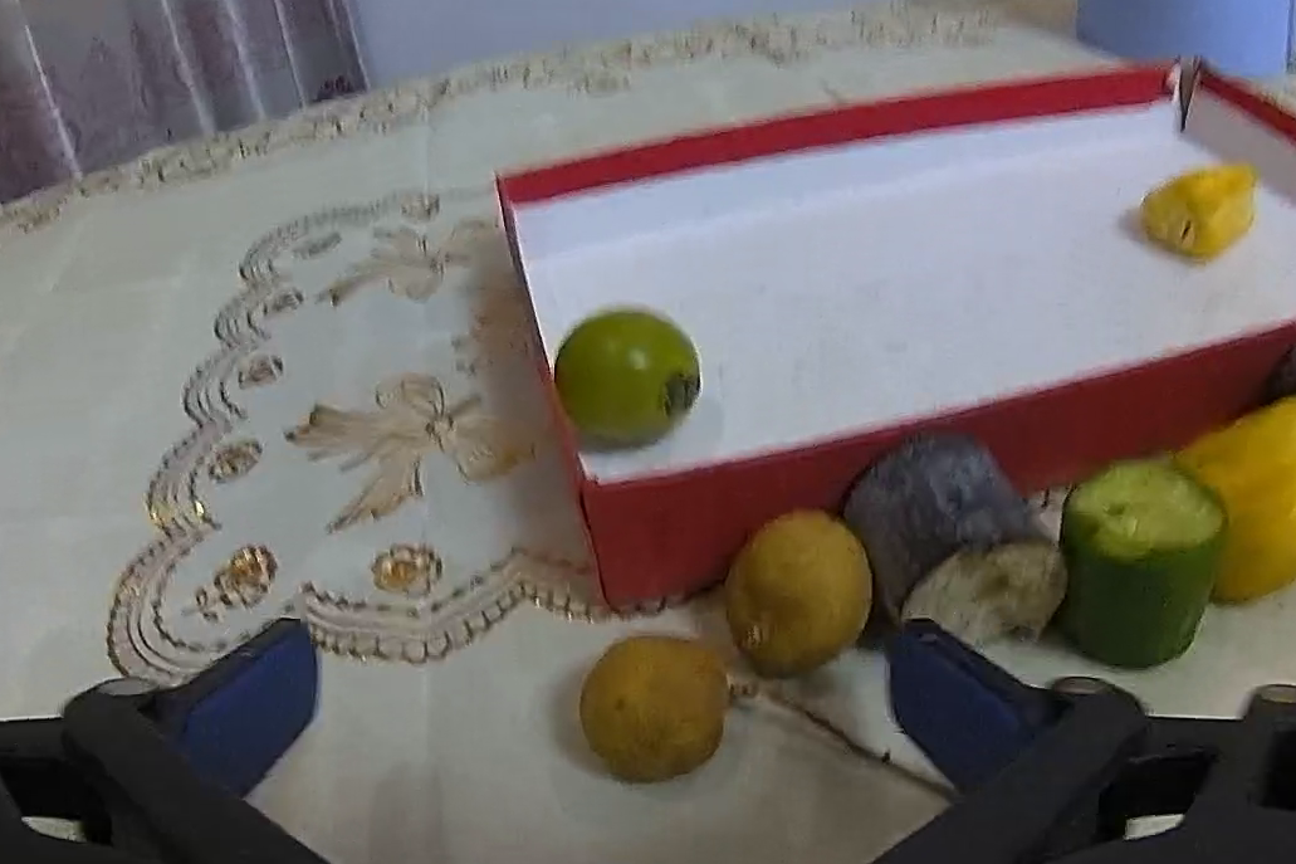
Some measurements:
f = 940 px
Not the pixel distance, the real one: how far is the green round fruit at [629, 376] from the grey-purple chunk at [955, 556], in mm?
98 mm
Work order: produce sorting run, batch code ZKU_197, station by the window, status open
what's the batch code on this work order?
The batch code is ZKU_197.
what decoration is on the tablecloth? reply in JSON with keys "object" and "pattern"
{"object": "tablecloth", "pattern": "embroidered bows and scalloped borders"}
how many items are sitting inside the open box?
two items
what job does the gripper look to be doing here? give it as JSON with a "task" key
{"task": "sorting fruit and vegetable pieces into a box"}
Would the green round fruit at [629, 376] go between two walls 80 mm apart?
Yes
